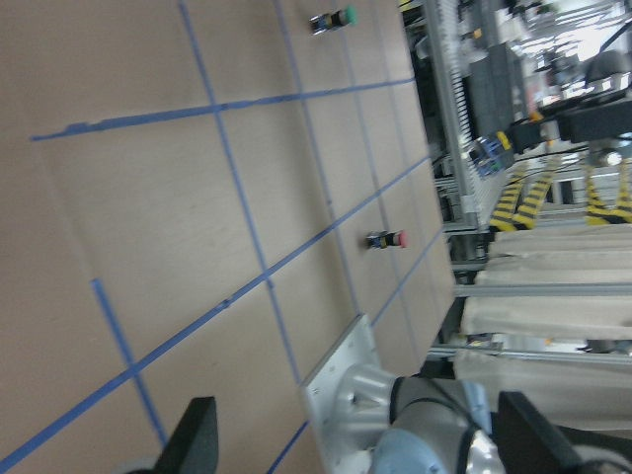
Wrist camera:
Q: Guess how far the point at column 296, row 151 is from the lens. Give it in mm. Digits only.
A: 578
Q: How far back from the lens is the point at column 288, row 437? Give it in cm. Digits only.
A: 56.1
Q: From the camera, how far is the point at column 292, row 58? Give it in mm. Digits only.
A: 575
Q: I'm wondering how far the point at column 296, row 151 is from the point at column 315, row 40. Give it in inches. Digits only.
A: 6.4
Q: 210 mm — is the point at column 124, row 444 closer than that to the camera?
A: no
